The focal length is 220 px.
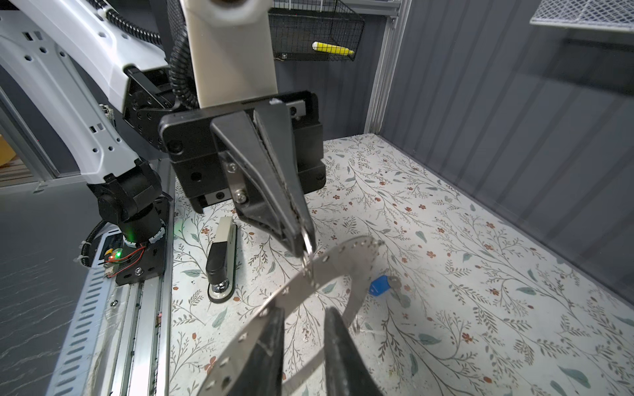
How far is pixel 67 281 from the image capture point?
14.49 inches

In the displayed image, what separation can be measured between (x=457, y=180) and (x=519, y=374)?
0.470 m

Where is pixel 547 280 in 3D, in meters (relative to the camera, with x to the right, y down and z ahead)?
(0.447, 0.151, 0.410)

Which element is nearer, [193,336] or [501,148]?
[193,336]

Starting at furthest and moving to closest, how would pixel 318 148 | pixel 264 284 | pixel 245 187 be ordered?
pixel 264 284
pixel 318 148
pixel 245 187

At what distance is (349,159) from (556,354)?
55.4cm

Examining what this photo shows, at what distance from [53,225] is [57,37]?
0.405 metres

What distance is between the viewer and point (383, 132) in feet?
2.935

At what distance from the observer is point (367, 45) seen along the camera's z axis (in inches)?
28.69

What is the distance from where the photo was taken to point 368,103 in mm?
859

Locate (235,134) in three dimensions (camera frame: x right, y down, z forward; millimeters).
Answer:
(-36, -28, 116)

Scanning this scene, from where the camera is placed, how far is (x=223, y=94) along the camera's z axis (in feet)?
0.462

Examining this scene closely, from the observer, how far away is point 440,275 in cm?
40.8

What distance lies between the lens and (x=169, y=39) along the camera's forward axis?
0.613ft

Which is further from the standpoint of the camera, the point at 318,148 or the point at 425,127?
the point at 425,127

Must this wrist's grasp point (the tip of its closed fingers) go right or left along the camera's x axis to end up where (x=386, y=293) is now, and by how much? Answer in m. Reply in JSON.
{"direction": "right", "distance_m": 0.139}

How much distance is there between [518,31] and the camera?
0.465 m

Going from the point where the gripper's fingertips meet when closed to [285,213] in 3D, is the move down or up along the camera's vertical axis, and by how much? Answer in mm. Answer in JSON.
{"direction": "up", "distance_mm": 42}

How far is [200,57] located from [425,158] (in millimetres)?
768

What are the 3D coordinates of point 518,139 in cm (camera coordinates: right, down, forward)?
(48.3, -11.2, 50.2)

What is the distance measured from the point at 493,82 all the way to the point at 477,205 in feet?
0.911

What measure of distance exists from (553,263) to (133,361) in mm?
735

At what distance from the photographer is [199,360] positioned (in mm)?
296

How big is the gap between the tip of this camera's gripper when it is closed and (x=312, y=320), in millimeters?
280

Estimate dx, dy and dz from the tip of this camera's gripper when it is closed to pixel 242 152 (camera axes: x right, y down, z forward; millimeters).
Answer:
(-30, -69, 15)

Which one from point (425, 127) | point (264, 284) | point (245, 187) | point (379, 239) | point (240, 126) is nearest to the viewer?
point (240, 126)
